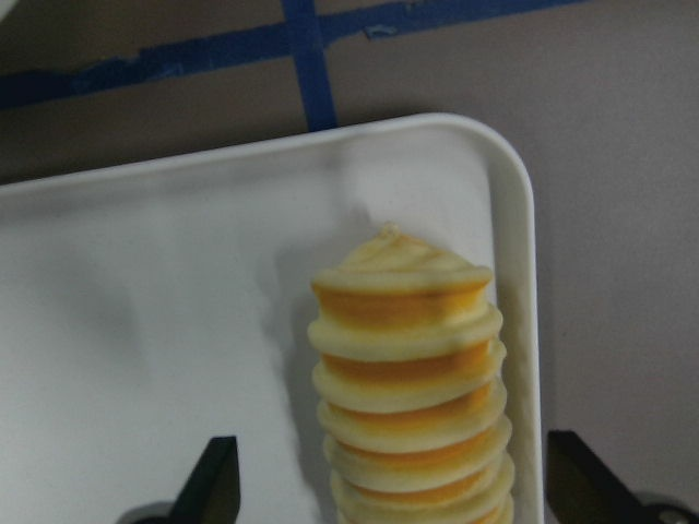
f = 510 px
How far into the scene is the surface at 12,35, counting from the camera? Use m.
Answer: 0.153 metres
depth from camera for the surface at 392,214
Use m.
Answer: 0.177 metres
How far off is the surface at 274,344 from whoever took this picture? Use m.
Answer: 0.192 metres
distance camera the surface at 386,164
Use m.
Answer: 0.171 metres
depth from camera for the surface at 81,393
Use m.
Answer: 0.194 metres
The surface at 520,273: less than 0.12 metres from camera?
Answer: no
distance from camera to the surface at 240,253? Use m.
Answer: 0.179 metres
